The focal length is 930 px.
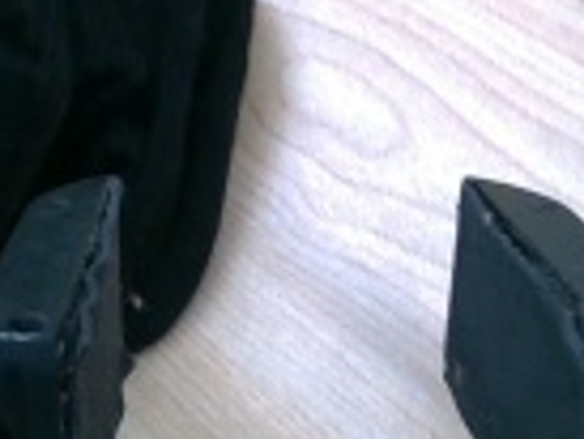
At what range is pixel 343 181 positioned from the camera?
15.2cm

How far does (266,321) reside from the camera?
14.7 centimetres

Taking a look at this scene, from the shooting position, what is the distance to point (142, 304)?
0.481ft

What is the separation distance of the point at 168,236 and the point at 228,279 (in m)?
0.012

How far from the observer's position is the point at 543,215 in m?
0.093

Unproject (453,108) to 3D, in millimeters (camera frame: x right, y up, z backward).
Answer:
(26, 18, -153)

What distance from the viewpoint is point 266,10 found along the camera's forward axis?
6.42 inches

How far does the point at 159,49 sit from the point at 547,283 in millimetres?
76

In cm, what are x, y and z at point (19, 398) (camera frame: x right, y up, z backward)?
(-2.0, -1.3, -6.7)

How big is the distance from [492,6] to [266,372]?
0.071 metres

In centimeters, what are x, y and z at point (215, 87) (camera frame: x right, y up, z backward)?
(-1.3, 2.2, -15.2)

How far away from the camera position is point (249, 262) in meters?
0.151

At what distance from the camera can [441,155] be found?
151 mm

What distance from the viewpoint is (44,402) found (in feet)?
0.221

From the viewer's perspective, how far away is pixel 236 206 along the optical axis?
0.153 metres
